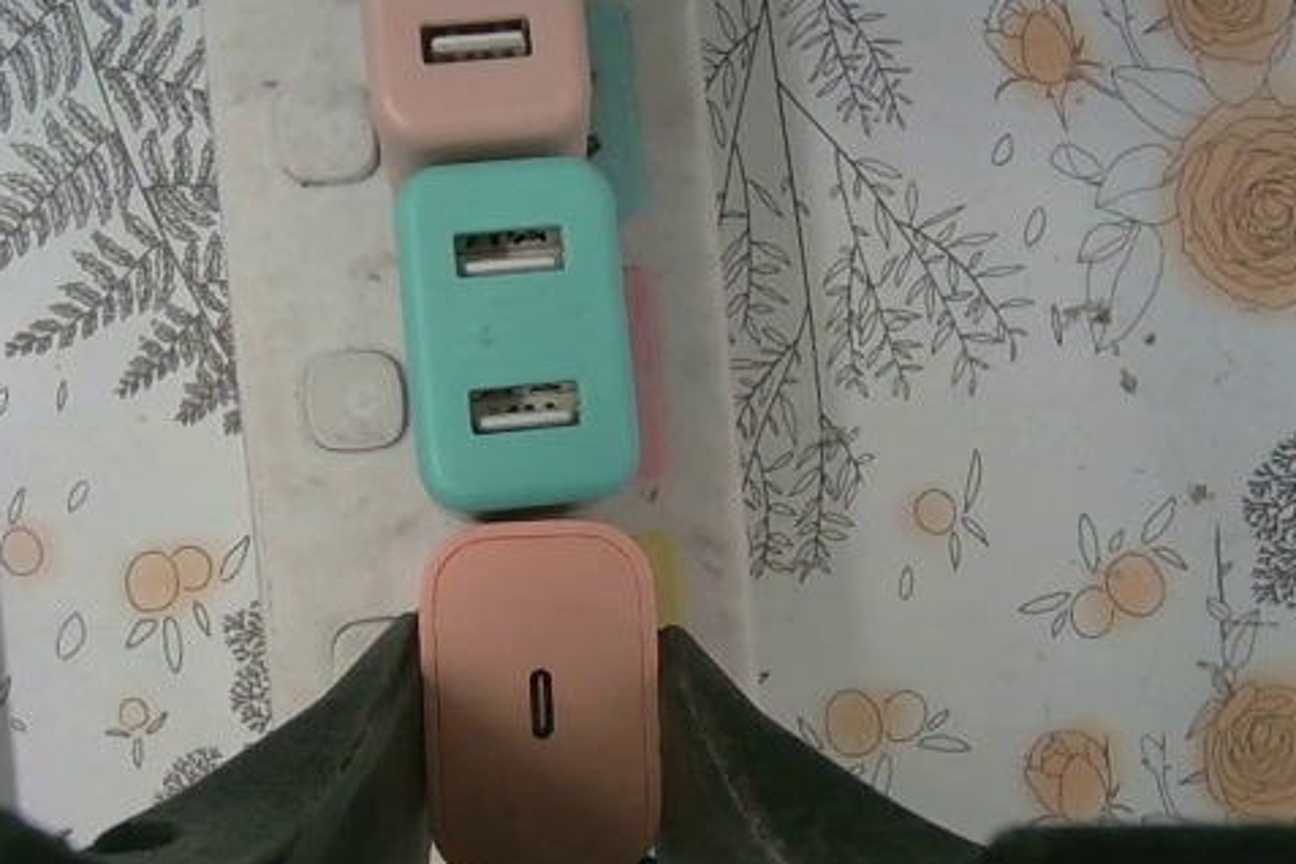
Q1. Turn the image a quarter turn anticlockwise: which of the white power strip @ 346,514 or the teal two-port plug @ 509,243 is then nearer the right-hand edge?
A1. The white power strip

Q2. Which side of centre, left or right, is the only one the white power strip @ 346,514 is present in?
A2. Left

